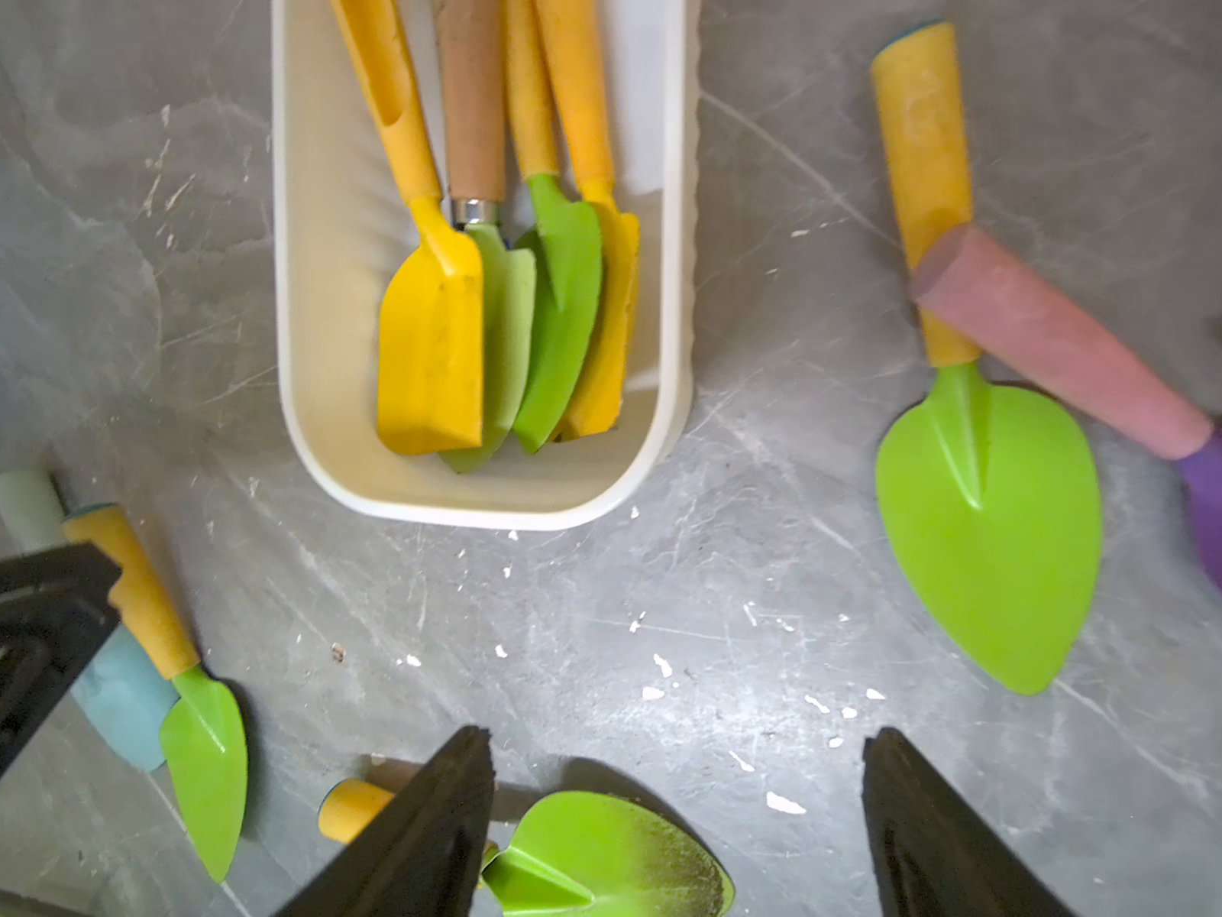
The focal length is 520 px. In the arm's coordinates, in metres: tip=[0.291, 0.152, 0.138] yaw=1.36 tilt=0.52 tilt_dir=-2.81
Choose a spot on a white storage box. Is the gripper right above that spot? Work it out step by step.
White storage box: at (344, 227)
Going straight down, the gripper lands at: (750, 579)
Error right in the image ~ -0.169 m
Error up in the image ~ 0.139 m
Image right, in the arm's axes = (cos(yaw), sin(yaw)) = (cos(1.36), sin(1.36)) = (0.209, 0.978)
Image up, in the arm's axes = (-sin(yaw), cos(yaw)) = (-0.978, 0.209)
Move = error right * image right + error up * image up = -0.169 * (0.209, 0.978) + 0.139 * (-0.978, 0.209) = (-0.171, -0.136) m
New position = tip + move = (0.291, 0.152) + (-0.171, -0.136) = (0.120, 0.016) m
Distance to move = sqrt((-0.171)**2 + (-0.136)**2) = 0.218 m
Lined up (within 0.02 m)? 0.218 >= 0.02, so no
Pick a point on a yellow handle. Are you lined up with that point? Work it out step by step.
Yellow handle: at (141, 600)
Going straight down, the gripper lands at: (750, 579)
Error right in the image ~ -0.344 m
Error up in the image ~ -0.033 m
Image right, in the arm's axes = (cos(yaw), sin(yaw)) = (cos(1.36), sin(1.36)) = (0.209, 0.978)
Image up, in the arm's axes = (-sin(yaw), cos(yaw)) = (-0.978, 0.209)
Move = error right * image right + error up * image up = -0.344 * (0.209, 0.978) + (-0.033) * (-0.978, 0.209) = (-0.040, -0.343) m
New position = tip + move = (0.291, 0.152) + (-0.040, -0.343) = (0.251, -0.191) m
Distance to move = sqrt((-0.040)**2 + (-0.343)**2) = 0.345 m
Lined up (within 0.02 m)? 0.345 >= 0.02, so no
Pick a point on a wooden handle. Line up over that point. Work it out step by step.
Wooden handle: at (472, 173)
Going straight down, the gripper lands at: (750, 579)
Error right in the image ~ -0.110 m
Error up in the image ~ 0.155 m
Image right, in the arm's axes = (cos(yaw), sin(yaw)) = (cos(1.36), sin(1.36)) = (0.209, 0.978)
Image up, in the arm's axes = (-sin(yaw), cos(yaw)) = (-0.978, 0.209)
Move = error right * image right + error up * image up = -0.110 * (0.209, 0.978) + 0.155 * (-0.978, 0.209) = (-0.175, -0.075) m
New position = tip + move = (0.291, 0.152) + (-0.175, -0.075) = (0.116, 0.077) m
Distance to move = sqrt((-0.175)**2 + (-0.075)**2) = 0.190 m
Lined up already (within 0.02 m)? 0.190 >= 0.02, so no
